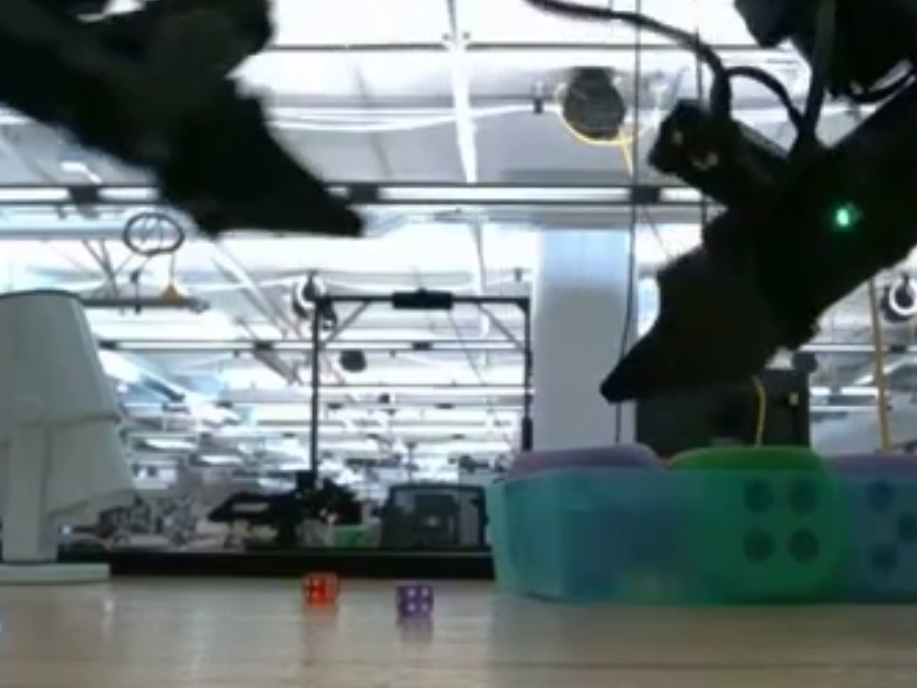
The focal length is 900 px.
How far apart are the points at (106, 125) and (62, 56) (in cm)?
3.3
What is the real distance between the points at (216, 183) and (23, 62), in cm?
10.1
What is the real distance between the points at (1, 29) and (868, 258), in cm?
38.9
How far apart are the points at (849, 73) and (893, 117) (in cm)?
3.7
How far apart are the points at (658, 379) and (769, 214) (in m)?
0.087
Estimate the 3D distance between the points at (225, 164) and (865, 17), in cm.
27.3
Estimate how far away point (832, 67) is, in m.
0.361
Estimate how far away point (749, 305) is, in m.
0.339
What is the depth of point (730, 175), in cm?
37.4
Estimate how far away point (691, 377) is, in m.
0.404
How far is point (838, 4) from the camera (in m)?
0.348
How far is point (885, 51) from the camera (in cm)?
35.2
